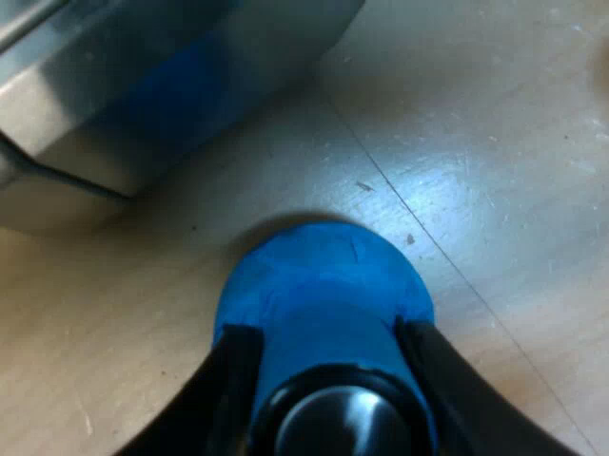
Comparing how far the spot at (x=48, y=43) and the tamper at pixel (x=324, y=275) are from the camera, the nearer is the spot at (x=48, y=43).
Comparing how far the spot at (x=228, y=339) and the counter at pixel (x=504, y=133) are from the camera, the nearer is the spot at (x=228, y=339).
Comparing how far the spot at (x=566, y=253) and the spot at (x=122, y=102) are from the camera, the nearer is the spot at (x=122, y=102).
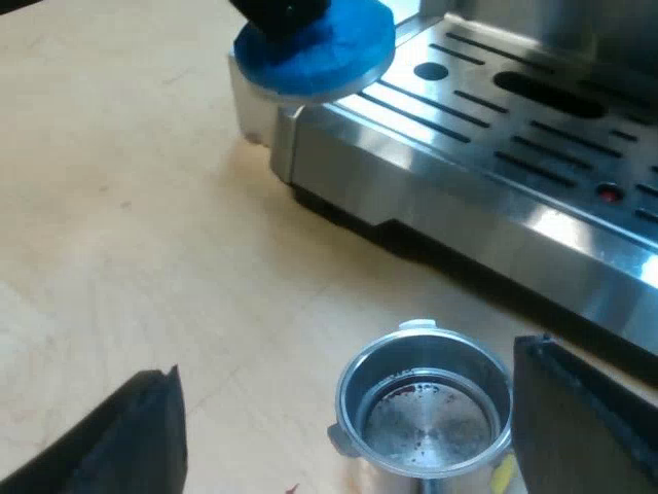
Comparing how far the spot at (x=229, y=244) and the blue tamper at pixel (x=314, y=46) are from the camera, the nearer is the blue tamper at pixel (x=314, y=46).
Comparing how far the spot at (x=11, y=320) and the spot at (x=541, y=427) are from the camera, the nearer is the spot at (x=541, y=427).
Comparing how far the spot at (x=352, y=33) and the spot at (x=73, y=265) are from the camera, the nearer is the spot at (x=352, y=33).
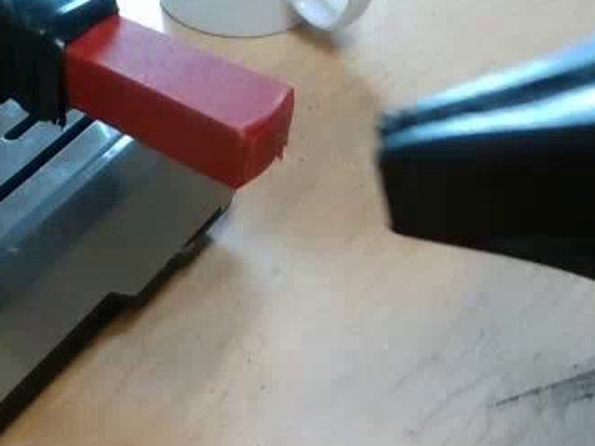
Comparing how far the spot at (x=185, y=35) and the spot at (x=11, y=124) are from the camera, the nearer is the spot at (x=11, y=124).
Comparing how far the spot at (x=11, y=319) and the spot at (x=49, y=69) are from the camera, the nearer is the spot at (x=49, y=69).
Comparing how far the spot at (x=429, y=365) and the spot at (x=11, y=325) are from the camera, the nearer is the spot at (x=11, y=325).
